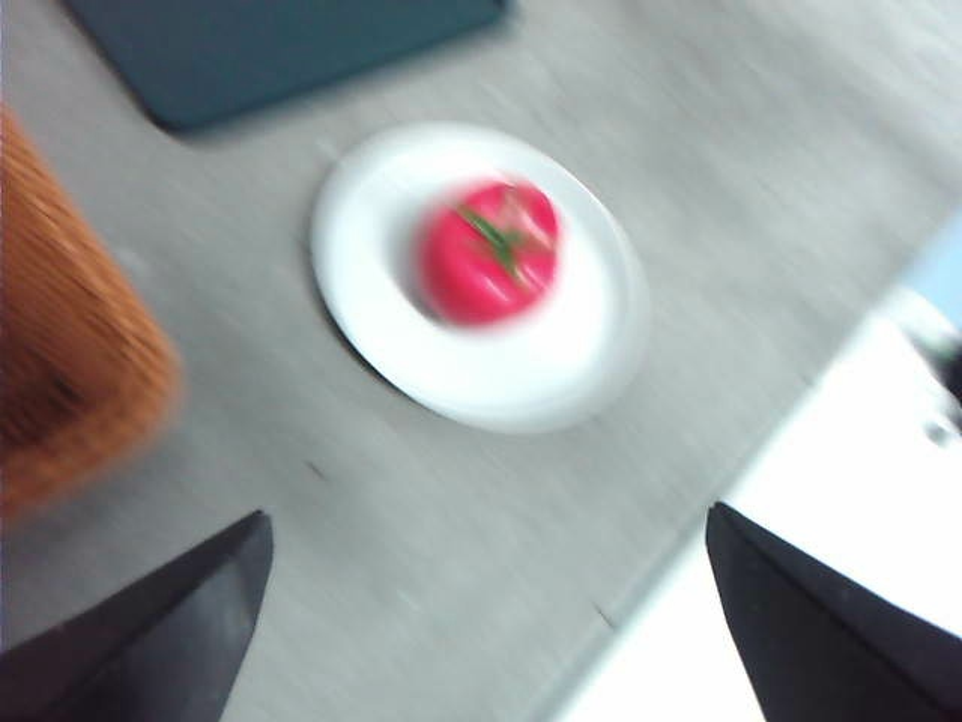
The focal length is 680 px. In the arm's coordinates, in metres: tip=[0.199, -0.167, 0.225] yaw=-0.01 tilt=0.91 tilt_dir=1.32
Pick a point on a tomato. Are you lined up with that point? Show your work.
Tomato: pixel (489, 250)
Where the gripper would land if lowered straight down: (361, 656)
Gap right in the image: about 0.042 m
Gap up in the image: about 0.188 m
Image right, in the arm's axes = (cos(yaw), sin(yaw)) = (cos(-0.01), sin(-0.01)) = (1.000, -0.010)
Image up, in the arm's axes = (-sin(yaw), cos(yaw)) = (0.010, 1.000)
Move = gap right * image right + gap up * image up = 0.042 * (1.000, -0.010) + 0.188 * (0.010, 1.000) = (0.044, 0.188) m
Target = tip + move = (0.199, -0.167) + (0.044, 0.188) = (0.243, 0.021) m
Length of the move = sqrt(0.044^2 + 0.188^2) = 0.193 m
Lined up (within 0.02 m)? 0.193 >= 0.02, so no
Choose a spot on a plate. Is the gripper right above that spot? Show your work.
Plate: pixel (579, 351)
Where the gripper would land if lowered straight down: (361, 656)
Gap right in the image: about 0.109 m
Gap up in the image: about 0.164 m
Image right, in the arm's axes = (cos(yaw), sin(yaw)) = (cos(-0.01), sin(-0.01)) = (1.000, -0.010)
Image up, in the arm's axes = (-sin(yaw), cos(yaw)) = (0.010, 1.000)
Move = gap right * image right + gap up * image up = 0.109 * (1.000, -0.010) + 0.164 * (0.010, 1.000) = (0.111, 0.163) m
Target = tip + move = (0.199, -0.167) + (0.111, 0.163) = (0.310, -0.004) m
Length of the move = sqrt(0.111^2 + 0.163^2) = 0.197 m
Lined up (within 0.02 m)? 0.197 >= 0.02, so no
